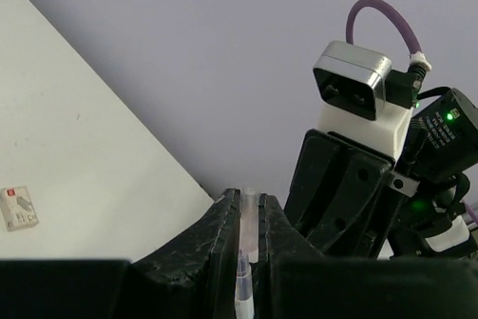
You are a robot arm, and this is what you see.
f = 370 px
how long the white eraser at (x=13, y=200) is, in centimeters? About 5.4cm
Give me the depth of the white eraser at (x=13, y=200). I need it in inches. About 18.3in
